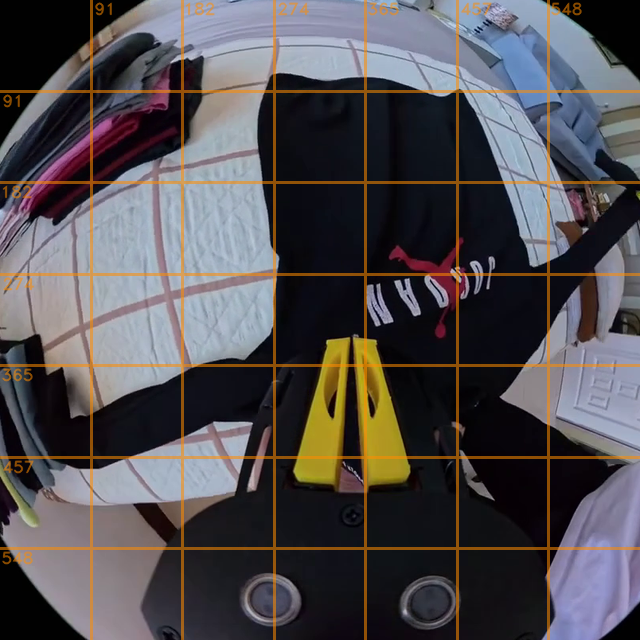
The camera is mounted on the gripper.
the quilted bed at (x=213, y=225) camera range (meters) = 0.254
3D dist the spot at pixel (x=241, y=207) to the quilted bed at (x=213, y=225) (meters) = 0.041
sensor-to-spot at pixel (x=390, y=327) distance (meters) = 0.283
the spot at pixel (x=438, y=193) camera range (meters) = 0.293
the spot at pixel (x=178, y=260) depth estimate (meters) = 0.248
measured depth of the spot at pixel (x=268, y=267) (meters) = 0.264
